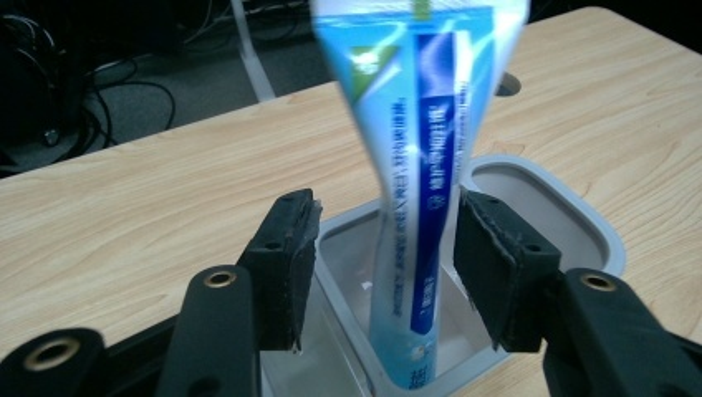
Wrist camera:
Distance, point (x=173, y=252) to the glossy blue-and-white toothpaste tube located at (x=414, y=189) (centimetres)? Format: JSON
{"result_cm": 24.6}

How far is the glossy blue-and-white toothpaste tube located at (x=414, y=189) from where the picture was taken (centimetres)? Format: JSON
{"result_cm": 8.1}

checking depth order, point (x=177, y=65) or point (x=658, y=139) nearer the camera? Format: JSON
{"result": "point (x=658, y=139)"}

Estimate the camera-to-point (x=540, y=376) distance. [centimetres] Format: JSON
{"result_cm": 21.7}

